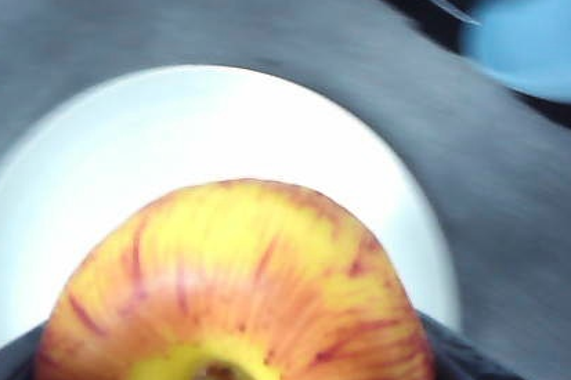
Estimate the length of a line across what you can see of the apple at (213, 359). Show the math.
Real size ~ 6.3 cm
Endpoints: (36, 359), (432, 359)
Apparent size = 432 - 36 = 396 px
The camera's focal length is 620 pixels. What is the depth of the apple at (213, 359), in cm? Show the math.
Distance from the camera = focal length * real size / apparent size = 620 * 6.3 / 396 = 9.9 cm
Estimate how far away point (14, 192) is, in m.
0.270
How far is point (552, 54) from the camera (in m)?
0.181
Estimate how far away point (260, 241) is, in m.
0.093
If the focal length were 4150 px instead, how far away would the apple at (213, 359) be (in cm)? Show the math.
Distance from the camera = focal length * real size / apparent size = 4150 * 6.3 / 396 = 66.0 cm
